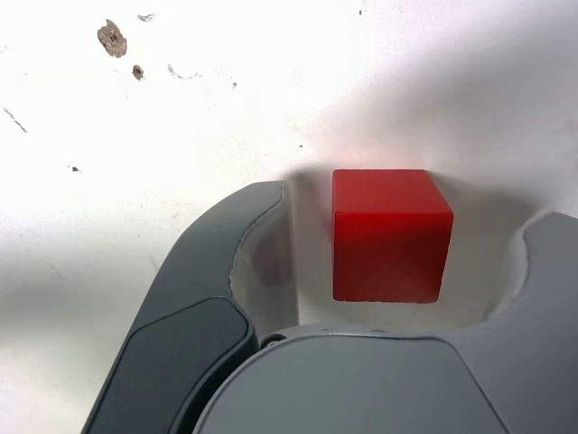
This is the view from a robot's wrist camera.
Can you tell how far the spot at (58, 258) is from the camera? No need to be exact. 20 cm
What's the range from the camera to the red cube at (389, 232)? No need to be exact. 12 cm
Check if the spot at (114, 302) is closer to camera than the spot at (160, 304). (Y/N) N
